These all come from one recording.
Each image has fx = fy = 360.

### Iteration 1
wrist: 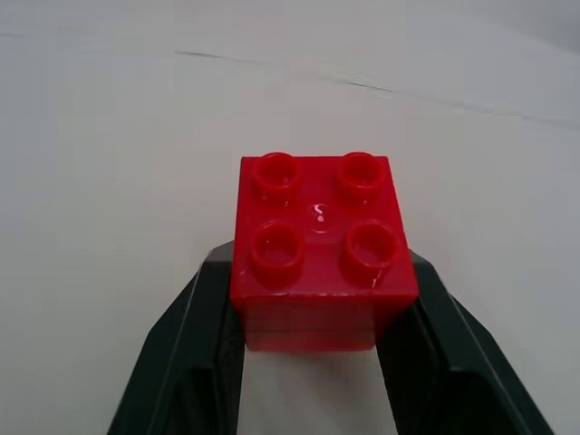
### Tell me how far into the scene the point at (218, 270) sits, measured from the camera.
Close to 70 millimeters.

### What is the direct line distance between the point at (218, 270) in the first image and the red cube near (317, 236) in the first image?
Approximately 21 millimeters.


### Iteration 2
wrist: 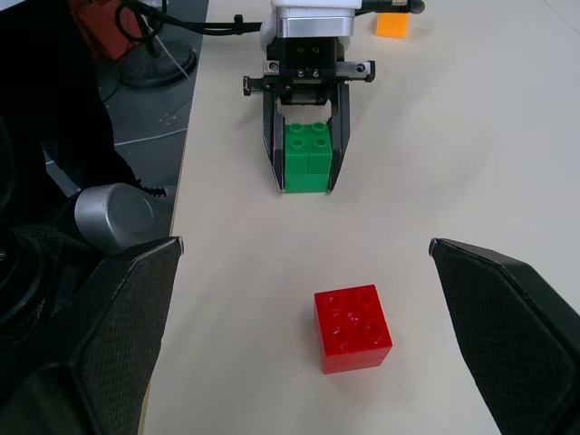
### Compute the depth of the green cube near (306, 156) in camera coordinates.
Roughly 221 millimeters from the viewpoint.

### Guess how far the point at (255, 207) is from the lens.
245 millimeters from the camera.

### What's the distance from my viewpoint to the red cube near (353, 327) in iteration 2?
Depth: 156 millimeters.

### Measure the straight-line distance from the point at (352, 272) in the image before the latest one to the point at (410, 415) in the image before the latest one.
Straight line: 30 millimeters.

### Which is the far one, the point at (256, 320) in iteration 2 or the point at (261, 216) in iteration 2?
The point at (261, 216) in iteration 2 is further away.

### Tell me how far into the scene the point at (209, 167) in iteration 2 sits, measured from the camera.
It's 273 millimeters away.

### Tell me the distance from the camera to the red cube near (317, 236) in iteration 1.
Close to 67 millimeters.

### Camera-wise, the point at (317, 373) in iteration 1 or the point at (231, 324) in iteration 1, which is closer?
Should be the point at (231, 324) in iteration 1.

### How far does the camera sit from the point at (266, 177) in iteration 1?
75 millimeters or so.

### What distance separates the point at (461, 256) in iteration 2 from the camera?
About 87 millimeters from the camera.

